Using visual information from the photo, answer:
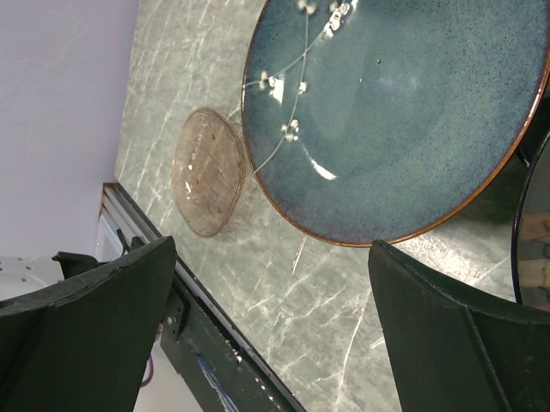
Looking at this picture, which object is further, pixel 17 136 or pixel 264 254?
pixel 17 136

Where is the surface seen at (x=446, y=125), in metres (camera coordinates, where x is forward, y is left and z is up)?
(0.185, -0.091, 0.043)

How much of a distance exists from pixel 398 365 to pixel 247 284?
0.281m

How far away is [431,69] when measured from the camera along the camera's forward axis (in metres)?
0.193

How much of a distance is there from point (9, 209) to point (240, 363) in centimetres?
54.5

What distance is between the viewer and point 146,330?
119mm

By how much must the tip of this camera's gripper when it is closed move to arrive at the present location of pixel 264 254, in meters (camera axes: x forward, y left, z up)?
(0.206, 0.013, -0.034)

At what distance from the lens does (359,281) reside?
272 mm

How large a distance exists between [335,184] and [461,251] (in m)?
0.092

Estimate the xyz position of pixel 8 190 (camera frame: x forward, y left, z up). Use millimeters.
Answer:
(608, 498, 26)

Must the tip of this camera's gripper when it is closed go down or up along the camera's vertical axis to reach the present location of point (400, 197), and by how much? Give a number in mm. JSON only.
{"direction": "up", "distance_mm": 22}

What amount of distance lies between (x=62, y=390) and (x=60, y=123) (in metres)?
0.671

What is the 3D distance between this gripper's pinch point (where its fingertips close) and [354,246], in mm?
82

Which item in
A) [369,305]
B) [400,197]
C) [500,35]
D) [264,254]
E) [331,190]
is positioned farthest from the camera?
[264,254]

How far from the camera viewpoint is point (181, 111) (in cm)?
47.5

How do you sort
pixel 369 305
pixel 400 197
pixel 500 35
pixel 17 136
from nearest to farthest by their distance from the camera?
pixel 500 35, pixel 400 197, pixel 369 305, pixel 17 136

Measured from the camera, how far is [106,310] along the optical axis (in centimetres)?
9.2

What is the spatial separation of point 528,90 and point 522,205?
0.051 metres

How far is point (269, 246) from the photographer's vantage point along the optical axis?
1.145 feet

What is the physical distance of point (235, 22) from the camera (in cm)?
38.2

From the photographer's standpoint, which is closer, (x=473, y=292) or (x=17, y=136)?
(x=473, y=292)

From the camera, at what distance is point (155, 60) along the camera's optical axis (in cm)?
53.3

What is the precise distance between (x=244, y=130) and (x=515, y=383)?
0.259m

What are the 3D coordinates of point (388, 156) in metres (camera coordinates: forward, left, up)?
(0.213, -0.068, 0.030)

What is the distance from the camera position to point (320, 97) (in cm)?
25.2

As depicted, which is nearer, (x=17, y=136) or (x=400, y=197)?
(x=400, y=197)

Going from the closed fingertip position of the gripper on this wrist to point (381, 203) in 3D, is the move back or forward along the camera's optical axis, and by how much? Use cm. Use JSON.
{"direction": "forward", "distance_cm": 6.2}
